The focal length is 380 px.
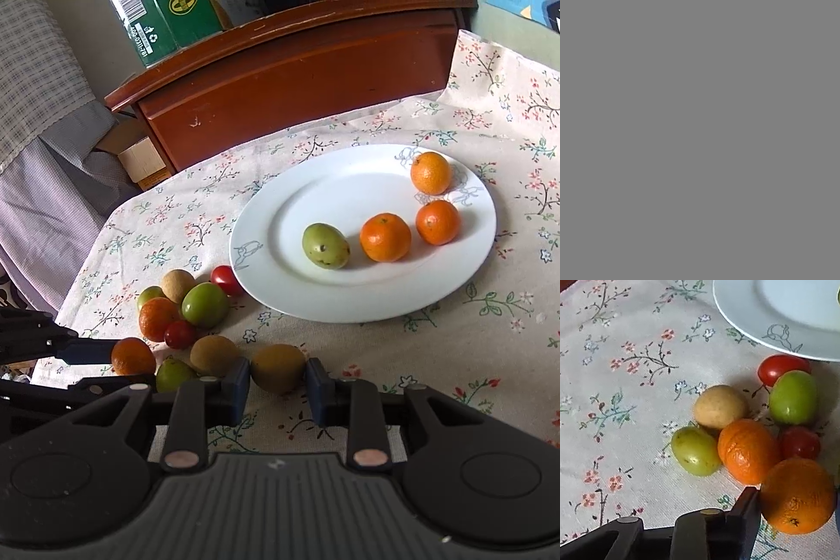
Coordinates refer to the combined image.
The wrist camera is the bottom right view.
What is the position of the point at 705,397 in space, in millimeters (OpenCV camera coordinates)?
(3, -12, 207)

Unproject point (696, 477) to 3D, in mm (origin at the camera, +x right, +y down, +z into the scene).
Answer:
(-2, 31, 205)

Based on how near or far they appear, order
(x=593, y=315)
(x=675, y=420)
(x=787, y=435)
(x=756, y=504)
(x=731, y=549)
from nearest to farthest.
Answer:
(x=731, y=549)
(x=756, y=504)
(x=787, y=435)
(x=675, y=420)
(x=593, y=315)

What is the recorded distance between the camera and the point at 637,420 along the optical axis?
244mm

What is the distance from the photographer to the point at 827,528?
6.53 inches

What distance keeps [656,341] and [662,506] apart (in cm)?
13.2

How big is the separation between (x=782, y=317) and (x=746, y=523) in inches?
6.82

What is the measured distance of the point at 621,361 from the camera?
0.929 feet

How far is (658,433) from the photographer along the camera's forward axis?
232 millimetres

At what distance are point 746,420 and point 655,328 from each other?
137 millimetres

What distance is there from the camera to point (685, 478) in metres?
0.21

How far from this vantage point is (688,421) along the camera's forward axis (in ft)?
0.76

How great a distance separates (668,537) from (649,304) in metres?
0.25

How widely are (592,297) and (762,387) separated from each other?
0.692 feet

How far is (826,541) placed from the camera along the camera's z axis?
0.534ft

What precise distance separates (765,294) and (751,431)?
0.446ft

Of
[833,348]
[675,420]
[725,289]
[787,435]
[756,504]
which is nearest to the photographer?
[756,504]

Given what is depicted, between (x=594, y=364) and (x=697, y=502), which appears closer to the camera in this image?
(x=697, y=502)

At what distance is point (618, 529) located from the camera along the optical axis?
0.10 meters

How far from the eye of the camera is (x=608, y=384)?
27.2 cm

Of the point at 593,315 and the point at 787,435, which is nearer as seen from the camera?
the point at 787,435

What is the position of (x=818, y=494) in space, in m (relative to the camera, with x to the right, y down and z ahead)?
(0.043, 0.028, 0.134)

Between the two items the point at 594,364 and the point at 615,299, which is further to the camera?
the point at 615,299
